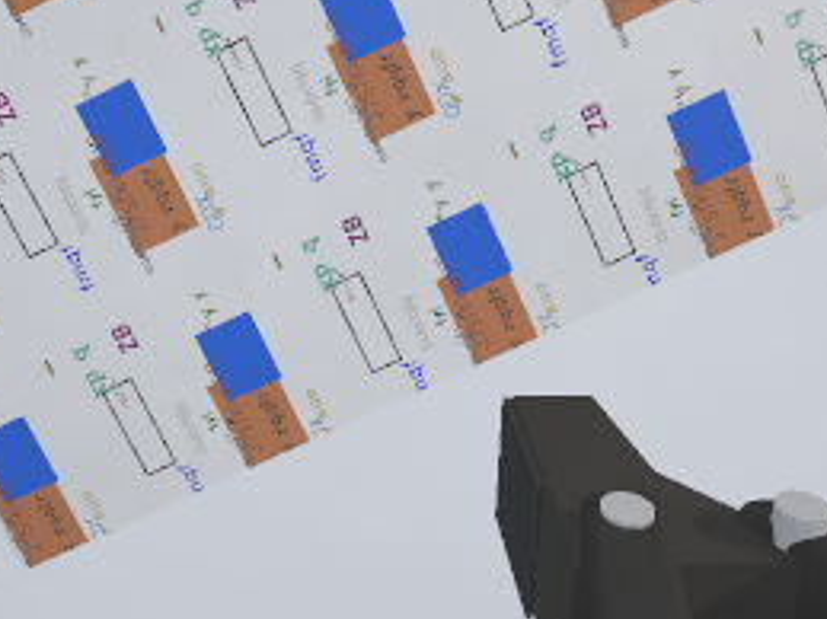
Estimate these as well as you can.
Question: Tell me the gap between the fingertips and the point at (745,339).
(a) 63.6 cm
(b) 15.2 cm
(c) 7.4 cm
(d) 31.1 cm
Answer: b

